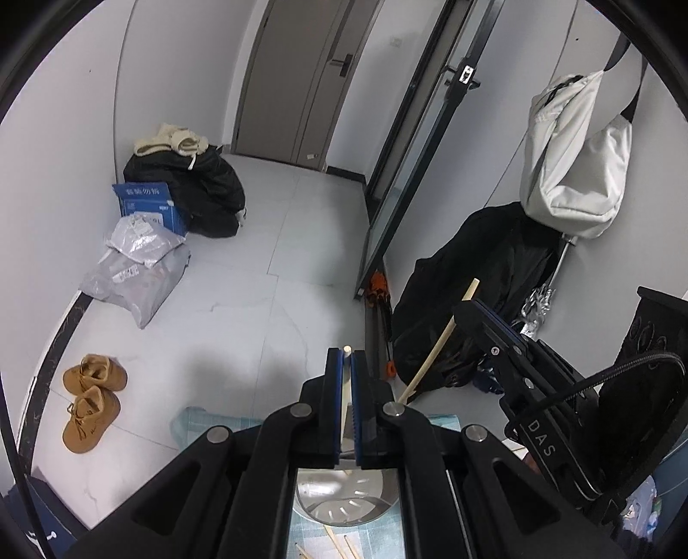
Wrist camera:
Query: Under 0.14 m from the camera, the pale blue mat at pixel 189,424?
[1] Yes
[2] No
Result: 2
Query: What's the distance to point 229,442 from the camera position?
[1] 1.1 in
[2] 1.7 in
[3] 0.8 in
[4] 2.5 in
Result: 4
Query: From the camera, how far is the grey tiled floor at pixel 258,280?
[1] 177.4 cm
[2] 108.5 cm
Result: 2
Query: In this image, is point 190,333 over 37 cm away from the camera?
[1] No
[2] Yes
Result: 2
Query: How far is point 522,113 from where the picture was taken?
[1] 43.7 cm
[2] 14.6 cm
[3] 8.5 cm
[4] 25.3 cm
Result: 1
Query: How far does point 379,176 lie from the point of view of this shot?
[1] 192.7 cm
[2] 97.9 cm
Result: 1
